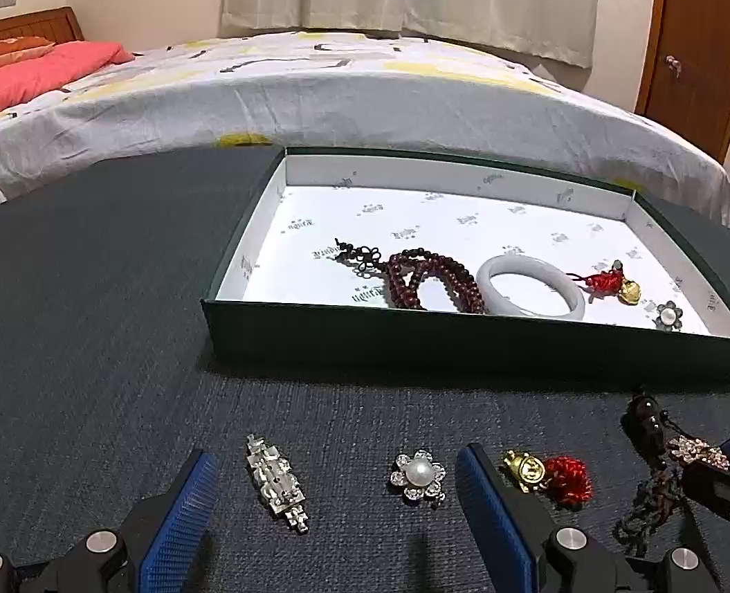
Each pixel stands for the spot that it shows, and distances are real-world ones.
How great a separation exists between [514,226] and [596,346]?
0.158m

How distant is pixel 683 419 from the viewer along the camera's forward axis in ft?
0.573

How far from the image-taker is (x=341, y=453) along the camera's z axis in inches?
6.14

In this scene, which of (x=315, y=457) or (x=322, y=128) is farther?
(x=322, y=128)

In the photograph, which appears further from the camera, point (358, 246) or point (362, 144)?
point (362, 144)

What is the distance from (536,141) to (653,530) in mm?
526

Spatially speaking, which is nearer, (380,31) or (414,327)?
(414,327)

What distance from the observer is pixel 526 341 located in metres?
0.177

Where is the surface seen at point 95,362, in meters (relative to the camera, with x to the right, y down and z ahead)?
(-0.138, 0.030, 0.184)

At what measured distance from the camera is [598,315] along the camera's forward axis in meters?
0.236

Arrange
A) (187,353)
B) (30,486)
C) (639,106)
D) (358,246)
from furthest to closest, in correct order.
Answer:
(639,106) > (358,246) > (187,353) > (30,486)

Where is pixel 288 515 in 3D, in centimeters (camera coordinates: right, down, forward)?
(-2.6, 7.5, 13.1)

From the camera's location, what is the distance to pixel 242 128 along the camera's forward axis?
1.742 feet

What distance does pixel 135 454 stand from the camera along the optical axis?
145 mm

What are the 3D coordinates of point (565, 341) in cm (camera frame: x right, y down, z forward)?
(9.1, 1.8, 17.7)

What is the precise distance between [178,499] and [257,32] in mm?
1996

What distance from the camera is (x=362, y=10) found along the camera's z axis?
1514mm

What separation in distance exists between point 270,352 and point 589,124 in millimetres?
572

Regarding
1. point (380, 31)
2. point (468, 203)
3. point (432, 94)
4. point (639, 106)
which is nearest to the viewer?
point (468, 203)

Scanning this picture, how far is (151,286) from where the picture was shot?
0.238 m

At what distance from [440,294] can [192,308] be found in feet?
0.455

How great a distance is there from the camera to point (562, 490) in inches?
5.49

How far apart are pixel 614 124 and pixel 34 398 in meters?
0.715
